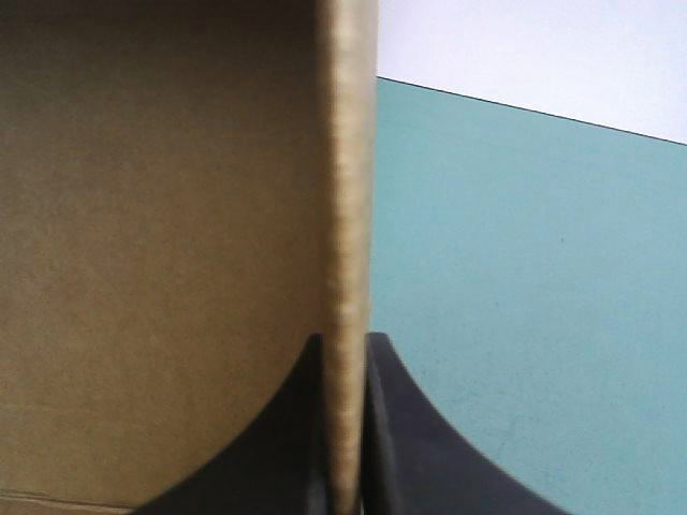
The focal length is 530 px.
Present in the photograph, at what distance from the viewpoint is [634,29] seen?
1.700ft

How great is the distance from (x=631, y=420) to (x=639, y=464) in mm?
30

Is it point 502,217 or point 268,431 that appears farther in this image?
point 502,217

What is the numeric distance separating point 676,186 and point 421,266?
257 mm

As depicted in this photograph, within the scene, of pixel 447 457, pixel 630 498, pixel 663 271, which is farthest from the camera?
pixel 663 271

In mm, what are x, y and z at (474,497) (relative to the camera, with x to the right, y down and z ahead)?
(16, 31, 63)

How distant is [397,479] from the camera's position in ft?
0.220

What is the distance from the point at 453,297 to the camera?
43.9 centimetres

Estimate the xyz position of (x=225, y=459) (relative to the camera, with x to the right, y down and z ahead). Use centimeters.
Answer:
(-1.6, 3.0, 7.2)

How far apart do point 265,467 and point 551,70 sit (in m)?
0.552

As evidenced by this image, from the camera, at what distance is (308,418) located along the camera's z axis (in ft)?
0.272

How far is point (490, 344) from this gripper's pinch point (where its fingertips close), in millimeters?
324

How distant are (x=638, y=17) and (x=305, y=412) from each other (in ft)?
1.875

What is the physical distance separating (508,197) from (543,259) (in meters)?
0.066

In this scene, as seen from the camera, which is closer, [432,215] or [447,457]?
[447,457]

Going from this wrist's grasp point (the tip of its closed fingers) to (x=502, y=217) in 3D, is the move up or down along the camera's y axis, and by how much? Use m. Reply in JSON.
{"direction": "up", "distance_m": 0.046}

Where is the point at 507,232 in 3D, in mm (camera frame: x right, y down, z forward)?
(146, 0, 469)

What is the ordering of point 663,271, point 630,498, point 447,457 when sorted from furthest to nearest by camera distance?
point 663,271, point 630,498, point 447,457

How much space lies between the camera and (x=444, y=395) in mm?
401

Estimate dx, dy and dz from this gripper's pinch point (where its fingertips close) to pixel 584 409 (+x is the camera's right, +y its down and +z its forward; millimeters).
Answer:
(178, 99, 275)

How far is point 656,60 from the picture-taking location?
521 mm

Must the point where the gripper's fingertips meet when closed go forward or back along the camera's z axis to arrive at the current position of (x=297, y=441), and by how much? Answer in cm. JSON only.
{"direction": "back", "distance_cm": 4.6}

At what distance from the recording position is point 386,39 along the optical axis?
21.88 inches

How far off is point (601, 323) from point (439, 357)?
0.136 m

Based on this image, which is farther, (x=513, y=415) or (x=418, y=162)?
(x=418, y=162)

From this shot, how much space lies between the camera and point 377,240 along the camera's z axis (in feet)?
1.524

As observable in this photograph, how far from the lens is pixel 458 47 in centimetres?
54.6
